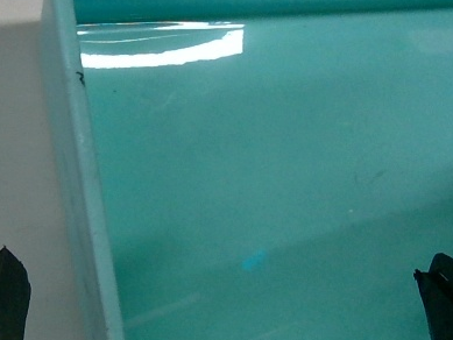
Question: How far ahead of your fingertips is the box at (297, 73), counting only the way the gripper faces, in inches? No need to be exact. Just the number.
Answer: 6

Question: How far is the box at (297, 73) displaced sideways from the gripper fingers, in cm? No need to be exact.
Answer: right: 4

